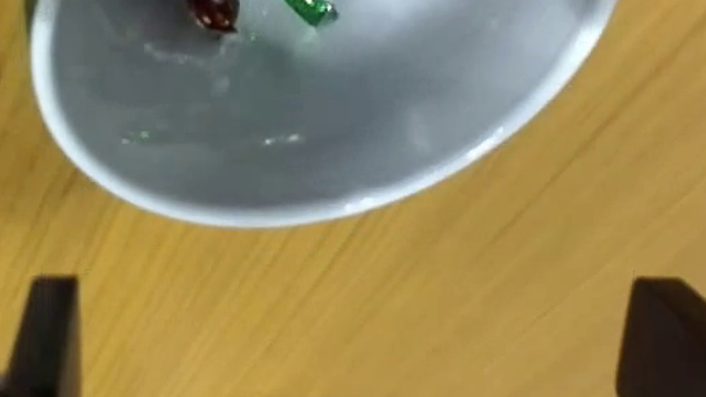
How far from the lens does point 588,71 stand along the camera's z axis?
15.30 inches

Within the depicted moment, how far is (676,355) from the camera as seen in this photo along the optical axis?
15.5 cm

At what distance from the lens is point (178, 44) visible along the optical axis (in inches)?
10.38

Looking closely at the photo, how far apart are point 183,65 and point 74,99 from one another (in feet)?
0.208

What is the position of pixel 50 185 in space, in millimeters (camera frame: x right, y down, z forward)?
(-108, -5, 347)

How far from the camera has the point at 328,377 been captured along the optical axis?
525 millimetres

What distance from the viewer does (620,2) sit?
36.3 centimetres

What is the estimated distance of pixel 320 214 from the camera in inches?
9.82

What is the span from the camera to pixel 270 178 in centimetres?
24.9

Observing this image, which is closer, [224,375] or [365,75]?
[365,75]

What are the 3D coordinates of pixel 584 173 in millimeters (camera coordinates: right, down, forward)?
(93, -10, 441)

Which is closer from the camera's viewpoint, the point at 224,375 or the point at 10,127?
the point at 10,127

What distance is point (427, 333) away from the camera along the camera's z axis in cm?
51.5

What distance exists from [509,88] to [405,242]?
0.672 feet

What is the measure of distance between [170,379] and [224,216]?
0.872ft

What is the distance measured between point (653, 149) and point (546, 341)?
0.494 feet

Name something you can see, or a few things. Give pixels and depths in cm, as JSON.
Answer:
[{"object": "mug", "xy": [370, 60], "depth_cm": 27.0}]

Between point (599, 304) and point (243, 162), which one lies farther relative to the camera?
point (599, 304)
